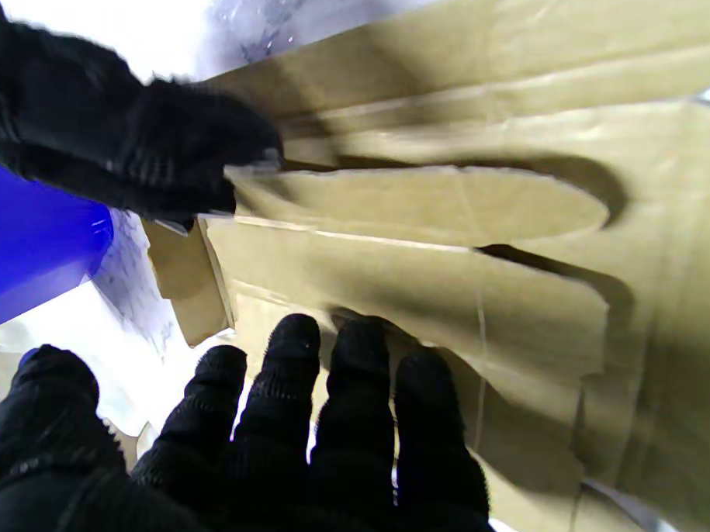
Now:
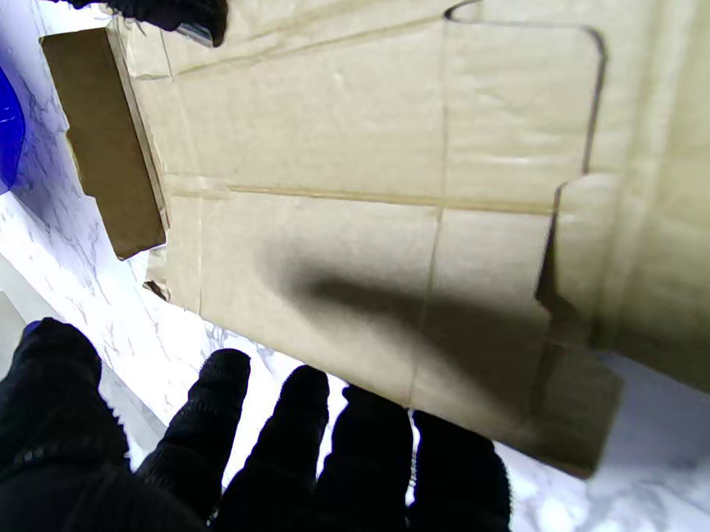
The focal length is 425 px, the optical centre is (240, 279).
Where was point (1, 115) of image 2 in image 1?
[93, 226]
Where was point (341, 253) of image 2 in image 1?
hidden
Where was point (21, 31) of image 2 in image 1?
hidden
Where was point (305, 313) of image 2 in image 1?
hidden
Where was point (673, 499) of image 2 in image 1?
out of view
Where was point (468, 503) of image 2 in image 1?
on the gripper
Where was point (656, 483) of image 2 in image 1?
out of view
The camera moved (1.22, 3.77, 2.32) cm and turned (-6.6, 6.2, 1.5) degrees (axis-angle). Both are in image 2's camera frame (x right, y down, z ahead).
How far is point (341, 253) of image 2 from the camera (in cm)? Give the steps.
Match in image 1: hidden, so can't triangulate
Depth ≈ 11.6 cm
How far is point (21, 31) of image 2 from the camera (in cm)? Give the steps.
Match in image 1: hidden, so can't triangulate
Depth ≈ 23.6 cm
